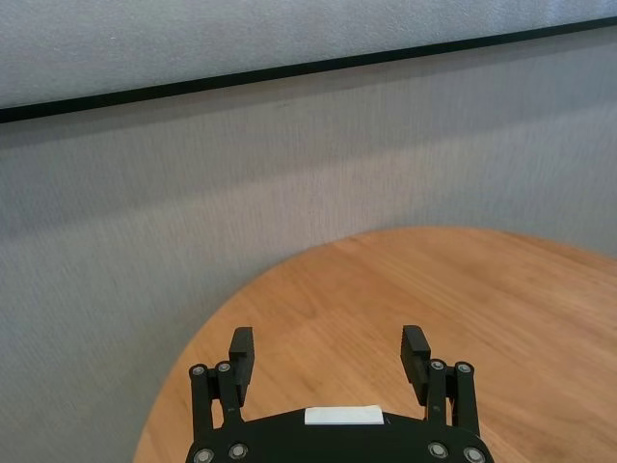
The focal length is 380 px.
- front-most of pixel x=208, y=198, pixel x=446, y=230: Pixel x=208, y=198.
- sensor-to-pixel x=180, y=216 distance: 453mm.
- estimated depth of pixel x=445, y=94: 504mm.
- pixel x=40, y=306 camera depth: 442mm.
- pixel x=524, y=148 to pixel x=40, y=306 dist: 726mm.
